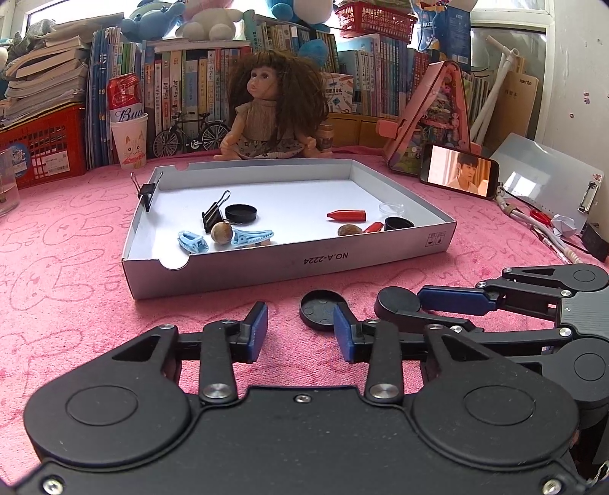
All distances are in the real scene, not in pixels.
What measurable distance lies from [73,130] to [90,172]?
0.10 meters

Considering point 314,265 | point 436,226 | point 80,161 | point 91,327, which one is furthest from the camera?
point 80,161

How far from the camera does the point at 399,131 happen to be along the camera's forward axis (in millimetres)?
516

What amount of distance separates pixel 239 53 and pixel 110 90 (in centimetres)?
27.7

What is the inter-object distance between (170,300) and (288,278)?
3.51 inches

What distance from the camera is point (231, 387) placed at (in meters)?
0.06

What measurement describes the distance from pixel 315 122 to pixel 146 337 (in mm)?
498

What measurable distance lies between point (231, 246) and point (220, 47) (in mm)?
485

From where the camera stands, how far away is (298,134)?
0.51 m

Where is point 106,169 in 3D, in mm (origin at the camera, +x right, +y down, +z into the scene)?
(-391, -141, 454)

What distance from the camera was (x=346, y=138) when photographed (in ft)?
2.11

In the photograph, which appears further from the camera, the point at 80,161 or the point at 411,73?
the point at 411,73

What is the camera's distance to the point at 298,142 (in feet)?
1.68

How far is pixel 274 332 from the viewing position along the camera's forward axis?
170 mm

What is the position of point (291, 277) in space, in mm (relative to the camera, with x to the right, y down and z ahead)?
(-8, 28, 213)

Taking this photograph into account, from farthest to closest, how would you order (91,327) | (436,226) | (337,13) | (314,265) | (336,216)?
(337,13) → (336,216) → (436,226) → (314,265) → (91,327)

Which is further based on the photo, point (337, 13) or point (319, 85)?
point (337, 13)

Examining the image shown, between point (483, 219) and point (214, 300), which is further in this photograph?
point (483, 219)

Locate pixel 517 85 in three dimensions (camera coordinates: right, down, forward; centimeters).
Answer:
(62.9, -45.4, 55.6)

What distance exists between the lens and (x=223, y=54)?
49.2cm

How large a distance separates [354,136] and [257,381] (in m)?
0.62

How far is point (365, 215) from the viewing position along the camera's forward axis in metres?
0.32

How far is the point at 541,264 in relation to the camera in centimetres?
26.8
